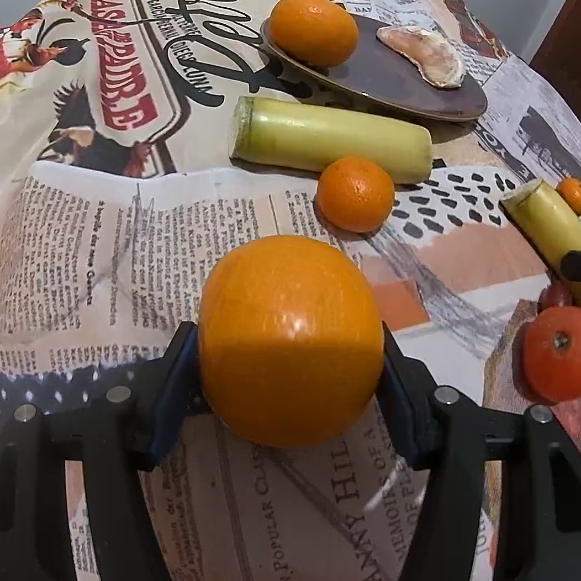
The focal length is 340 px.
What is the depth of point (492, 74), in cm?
29.4
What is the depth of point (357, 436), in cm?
11.2
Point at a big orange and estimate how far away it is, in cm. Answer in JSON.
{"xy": [289, 320], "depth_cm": 8.0}
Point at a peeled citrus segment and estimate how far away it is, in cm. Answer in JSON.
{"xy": [437, 58], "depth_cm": 25.5}
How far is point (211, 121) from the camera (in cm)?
19.0
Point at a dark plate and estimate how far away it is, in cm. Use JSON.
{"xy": [375, 73], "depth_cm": 24.3}
